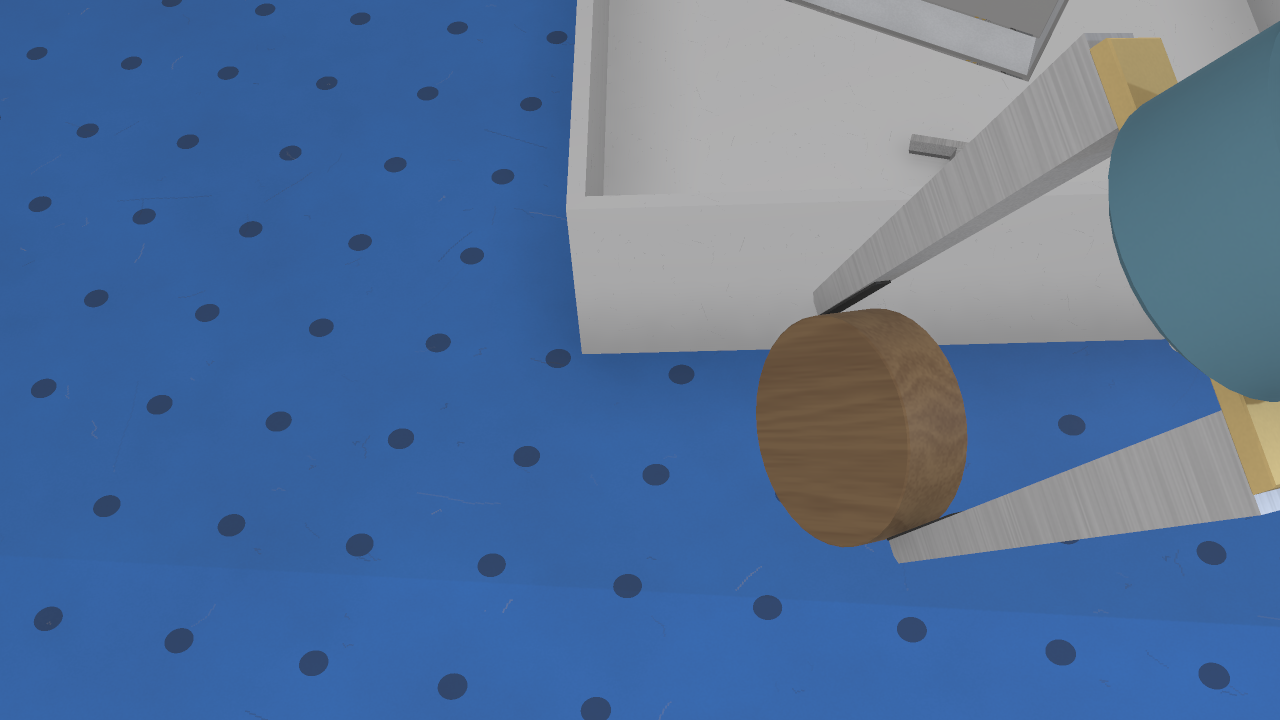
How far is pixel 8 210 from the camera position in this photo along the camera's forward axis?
0.68m

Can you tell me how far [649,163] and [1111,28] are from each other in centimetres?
22.0

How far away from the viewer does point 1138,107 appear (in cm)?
33.9

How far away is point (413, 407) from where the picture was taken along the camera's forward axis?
59.9 cm

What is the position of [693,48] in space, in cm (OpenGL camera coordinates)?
(2.4, 13.9, -72.5)

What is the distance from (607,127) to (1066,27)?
0.695 ft

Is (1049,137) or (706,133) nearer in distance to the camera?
(1049,137)

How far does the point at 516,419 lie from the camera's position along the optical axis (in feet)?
1.94

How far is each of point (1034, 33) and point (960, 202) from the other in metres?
0.24

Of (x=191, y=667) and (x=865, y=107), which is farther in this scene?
(x=865, y=107)

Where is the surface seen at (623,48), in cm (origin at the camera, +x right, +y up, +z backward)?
(-0.7, 14.0, -72.7)

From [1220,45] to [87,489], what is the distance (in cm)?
50.4

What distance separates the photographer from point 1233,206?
0.959 ft

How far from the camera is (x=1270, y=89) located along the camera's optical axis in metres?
0.29

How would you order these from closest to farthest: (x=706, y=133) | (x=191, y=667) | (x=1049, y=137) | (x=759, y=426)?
(x=1049, y=137) < (x=759, y=426) < (x=191, y=667) < (x=706, y=133)

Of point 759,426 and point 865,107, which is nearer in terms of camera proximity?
point 759,426

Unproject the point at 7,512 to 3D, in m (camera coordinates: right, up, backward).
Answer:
(-0.224, -0.054, -0.575)

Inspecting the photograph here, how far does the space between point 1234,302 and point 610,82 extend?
1.459 ft

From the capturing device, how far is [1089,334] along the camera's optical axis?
0.60 m

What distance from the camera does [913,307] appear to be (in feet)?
1.94

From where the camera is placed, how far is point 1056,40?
717 mm

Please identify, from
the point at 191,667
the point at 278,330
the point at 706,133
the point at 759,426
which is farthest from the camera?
the point at 706,133

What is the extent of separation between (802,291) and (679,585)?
0.12 m
